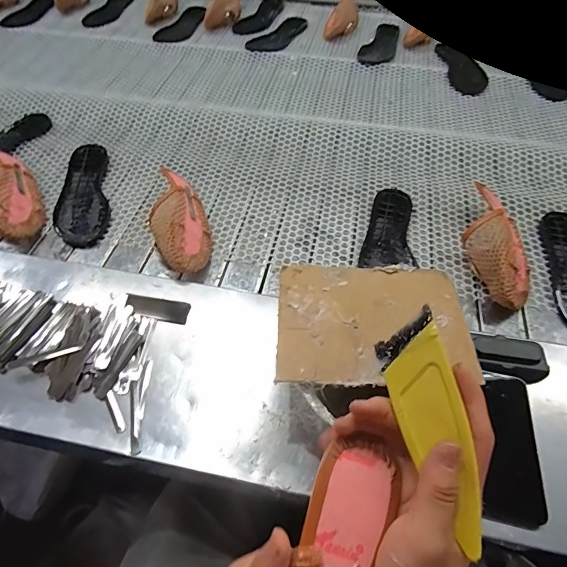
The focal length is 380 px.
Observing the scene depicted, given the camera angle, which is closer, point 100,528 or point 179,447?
point 179,447

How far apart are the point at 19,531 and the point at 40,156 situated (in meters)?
0.934

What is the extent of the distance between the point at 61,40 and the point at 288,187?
0.842 m

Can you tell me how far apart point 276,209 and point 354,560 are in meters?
0.547

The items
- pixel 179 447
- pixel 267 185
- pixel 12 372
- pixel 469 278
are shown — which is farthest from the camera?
pixel 267 185

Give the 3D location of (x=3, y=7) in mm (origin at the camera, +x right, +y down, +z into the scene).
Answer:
(-850, -838, 1158)

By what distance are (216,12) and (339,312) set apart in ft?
3.390

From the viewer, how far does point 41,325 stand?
51.0 centimetres

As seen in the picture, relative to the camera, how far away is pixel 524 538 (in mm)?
371

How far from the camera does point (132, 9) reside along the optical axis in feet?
3.766

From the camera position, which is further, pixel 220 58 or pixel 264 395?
pixel 220 58

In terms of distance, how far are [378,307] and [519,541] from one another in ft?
0.861

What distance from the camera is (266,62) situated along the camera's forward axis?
973 mm

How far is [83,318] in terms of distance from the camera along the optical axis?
51.4 cm

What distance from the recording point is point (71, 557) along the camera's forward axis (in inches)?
35.74

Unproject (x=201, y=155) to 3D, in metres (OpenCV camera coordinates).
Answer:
(-0.169, -0.263, 0.786)

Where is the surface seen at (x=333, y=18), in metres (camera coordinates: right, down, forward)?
(0.134, -0.716, 1.032)

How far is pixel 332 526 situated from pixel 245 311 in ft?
1.052

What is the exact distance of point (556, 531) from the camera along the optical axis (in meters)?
0.375

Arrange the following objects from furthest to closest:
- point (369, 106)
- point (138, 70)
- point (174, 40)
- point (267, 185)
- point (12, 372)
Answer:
point (174, 40)
point (138, 70)
point (369, 106)
point (267, 185)
point (12, 372)

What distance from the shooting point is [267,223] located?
2.199ft

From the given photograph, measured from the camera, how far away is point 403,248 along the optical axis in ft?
2.042
